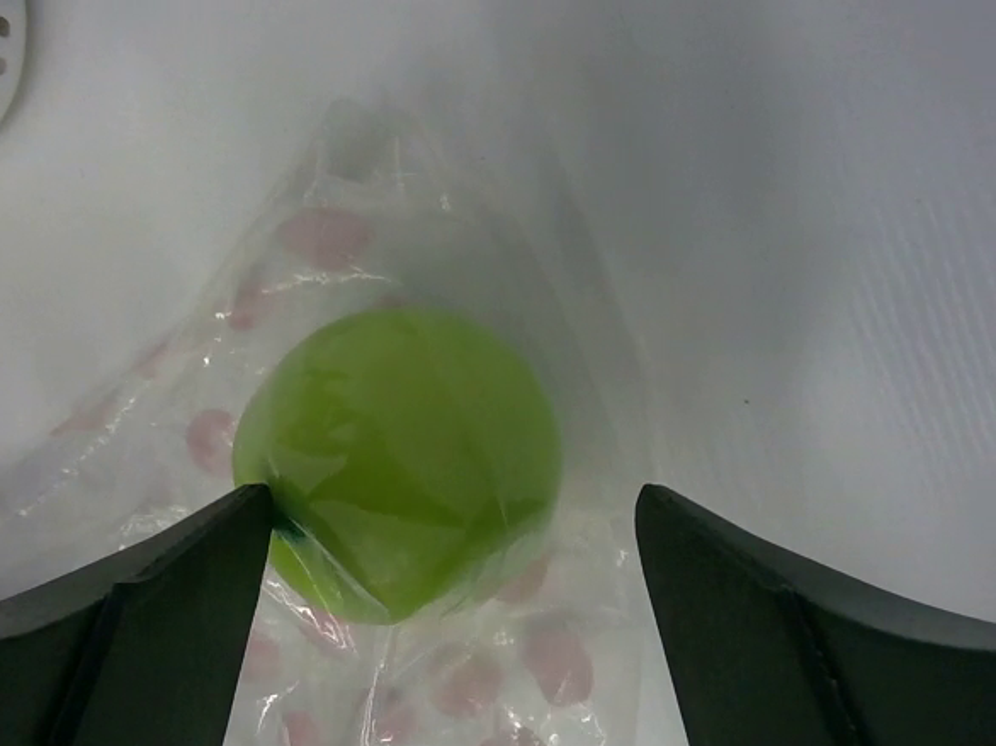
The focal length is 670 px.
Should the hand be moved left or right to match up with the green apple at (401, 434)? left
